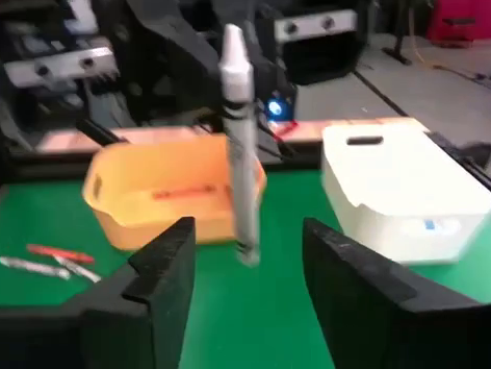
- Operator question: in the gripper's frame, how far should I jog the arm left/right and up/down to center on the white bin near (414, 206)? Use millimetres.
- right: 182 mm / down: 91 mm
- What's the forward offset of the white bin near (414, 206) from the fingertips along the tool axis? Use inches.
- 8.3 in
